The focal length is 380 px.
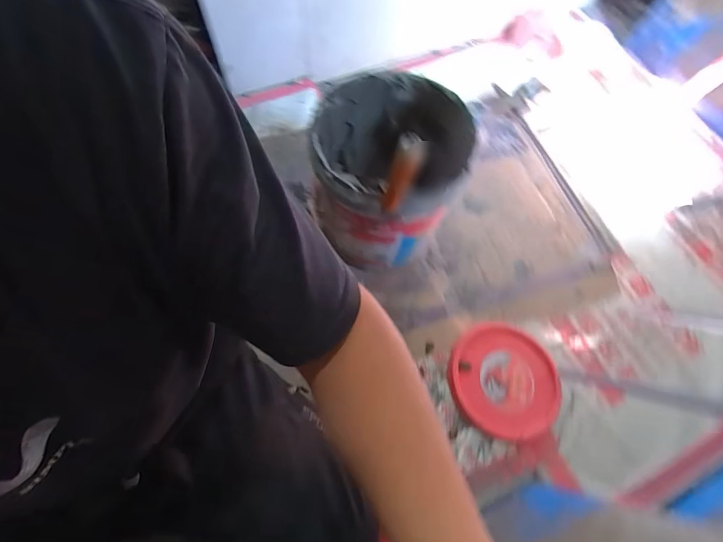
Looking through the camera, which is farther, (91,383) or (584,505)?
(584,505)

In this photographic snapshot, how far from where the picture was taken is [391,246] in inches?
32.84

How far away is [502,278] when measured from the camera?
3.270ft

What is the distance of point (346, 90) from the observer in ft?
2.45

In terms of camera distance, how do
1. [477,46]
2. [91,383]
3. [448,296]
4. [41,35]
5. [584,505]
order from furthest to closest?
1. [477,46]
2. [448,296]
3. [584,505]
4. [91,383]
5. [41,35]

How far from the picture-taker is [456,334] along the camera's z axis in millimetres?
902

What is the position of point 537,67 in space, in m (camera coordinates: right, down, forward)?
(0.597, -0.692, 1.283)

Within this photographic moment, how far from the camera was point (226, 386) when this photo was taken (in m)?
0.50

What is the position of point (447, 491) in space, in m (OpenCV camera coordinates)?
(0.061, 0.156, 0.268)

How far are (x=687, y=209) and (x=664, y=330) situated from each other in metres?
0.37

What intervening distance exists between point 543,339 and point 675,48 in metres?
1.12

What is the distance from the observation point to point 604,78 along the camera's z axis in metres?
1.22

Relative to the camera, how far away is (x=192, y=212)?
0.646 feet

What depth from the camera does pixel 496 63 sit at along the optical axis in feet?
4.31

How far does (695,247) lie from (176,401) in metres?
1.29

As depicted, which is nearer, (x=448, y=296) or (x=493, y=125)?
(x=448, y=296)

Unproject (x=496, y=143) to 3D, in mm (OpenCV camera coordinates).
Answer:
(414, -392, 1158)

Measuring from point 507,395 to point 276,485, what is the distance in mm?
557

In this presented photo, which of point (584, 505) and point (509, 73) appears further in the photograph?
point (509, 73)

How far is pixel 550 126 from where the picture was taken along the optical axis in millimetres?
1144

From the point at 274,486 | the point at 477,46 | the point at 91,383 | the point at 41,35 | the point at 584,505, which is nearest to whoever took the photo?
the point at 41,35

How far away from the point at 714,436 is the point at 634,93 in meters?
0.98

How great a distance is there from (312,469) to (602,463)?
2.327ft
